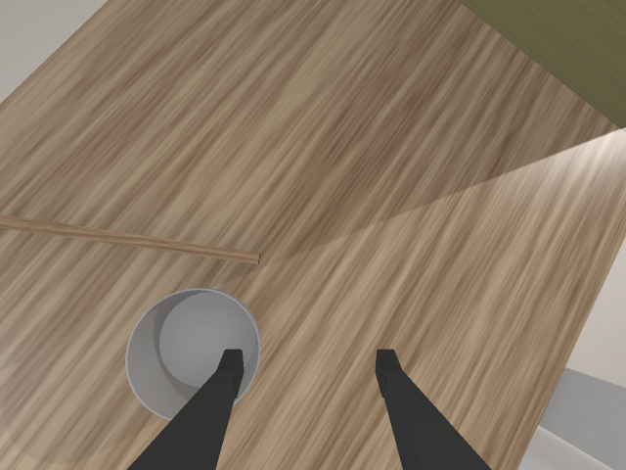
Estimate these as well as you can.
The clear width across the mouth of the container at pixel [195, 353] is 8 centimeters.
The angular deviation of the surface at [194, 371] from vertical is 90 deg.
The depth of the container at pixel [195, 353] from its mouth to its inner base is 4 centimeters.
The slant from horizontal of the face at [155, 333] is 79 deg.
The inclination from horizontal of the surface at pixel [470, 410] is 0 deg.
